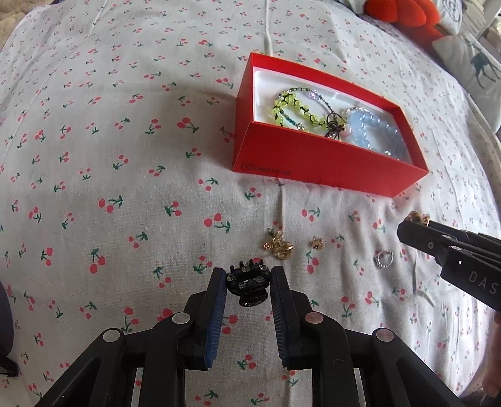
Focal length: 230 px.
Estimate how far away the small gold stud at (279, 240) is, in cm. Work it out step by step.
Physical span ~ 1.9 cm
Endpoints: (275, 256), (282, 232)
Span in pixels = sqrt((282 - 275)**2 + (256 - 232)**2) = 25 px
Distance = focal length * physical span / span in pixels = 230 * 1.9 / 25 = 17.5 cm
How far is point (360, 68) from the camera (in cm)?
31.0
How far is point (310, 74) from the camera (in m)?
0.187
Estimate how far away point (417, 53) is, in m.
0.391
